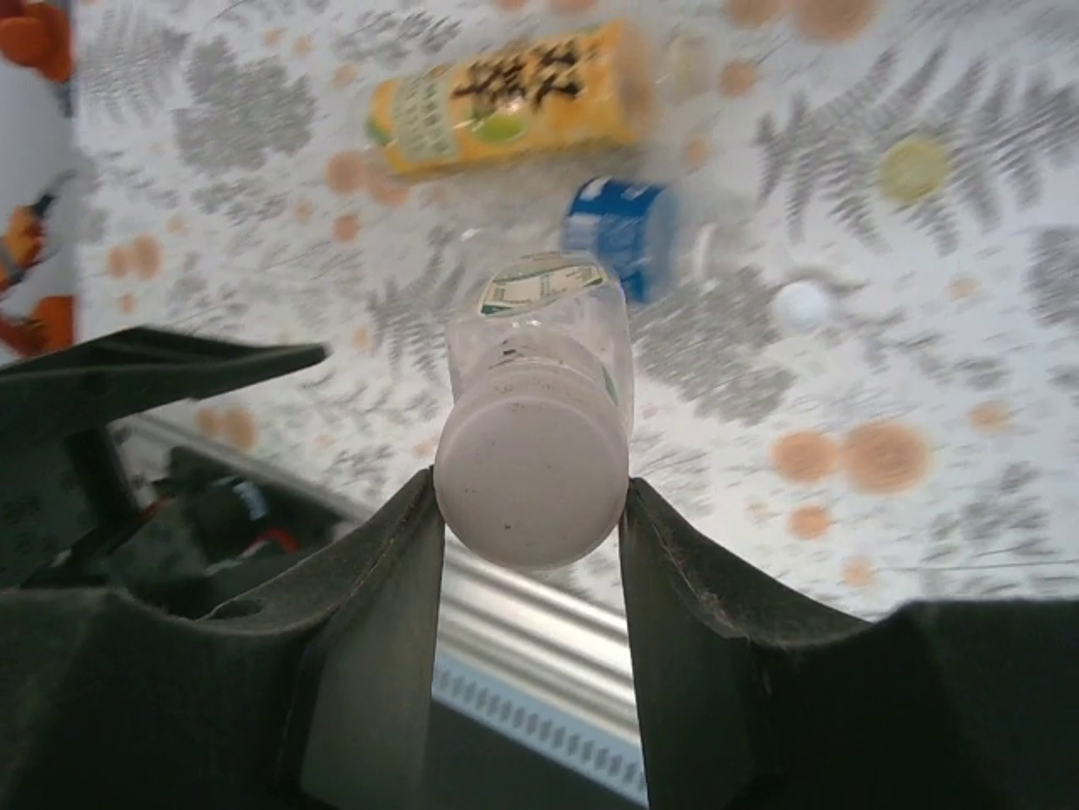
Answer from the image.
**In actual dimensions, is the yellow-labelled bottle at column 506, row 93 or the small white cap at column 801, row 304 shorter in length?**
the small white cap

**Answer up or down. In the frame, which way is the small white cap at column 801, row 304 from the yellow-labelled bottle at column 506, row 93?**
down

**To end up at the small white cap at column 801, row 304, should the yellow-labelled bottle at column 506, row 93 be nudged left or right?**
right

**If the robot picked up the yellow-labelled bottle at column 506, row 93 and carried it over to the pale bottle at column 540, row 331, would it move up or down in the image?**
down

